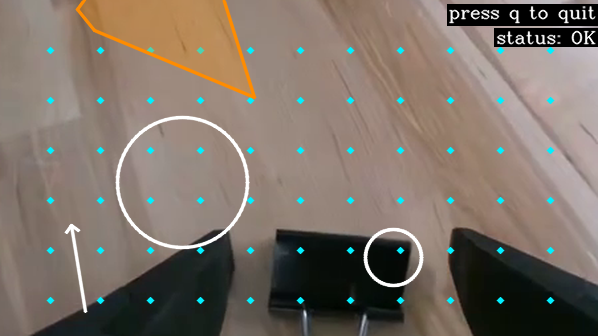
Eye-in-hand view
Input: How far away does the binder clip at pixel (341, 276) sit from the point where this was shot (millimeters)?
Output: 100 mm
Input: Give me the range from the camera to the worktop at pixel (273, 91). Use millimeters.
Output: 134 mm
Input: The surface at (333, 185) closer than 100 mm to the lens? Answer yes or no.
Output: no
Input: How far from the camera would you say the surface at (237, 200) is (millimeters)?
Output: 116 mm
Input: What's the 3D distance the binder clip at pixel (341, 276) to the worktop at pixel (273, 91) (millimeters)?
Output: 62 mm
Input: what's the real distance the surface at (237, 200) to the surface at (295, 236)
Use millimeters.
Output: 23 mm
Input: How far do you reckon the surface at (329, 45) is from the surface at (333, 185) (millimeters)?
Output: 53 mm
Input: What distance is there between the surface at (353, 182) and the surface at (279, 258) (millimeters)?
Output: 33 mm
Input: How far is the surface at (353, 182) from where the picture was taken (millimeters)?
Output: 121 mm
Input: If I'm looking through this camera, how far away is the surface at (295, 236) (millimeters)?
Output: 101 mm
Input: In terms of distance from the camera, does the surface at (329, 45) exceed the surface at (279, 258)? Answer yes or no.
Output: yes
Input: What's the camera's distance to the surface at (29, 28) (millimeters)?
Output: 142 mm
